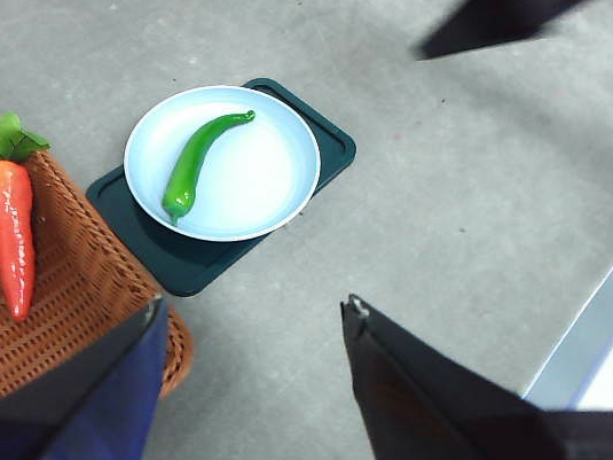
Would someone who claims the carrot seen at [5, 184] lies left of the image centre be mistaken? Answer: No.
If the gripper moved sideways into the carrot, which side of the gripper, right or left, would lead into the contact, as the camera sees it? Answer: Left.
With the camera's leftward direction counted as positive, is the sideways correction the gripper needs to line up with the pepper seen at [178, 201] positive or negative? Answer: Positive.
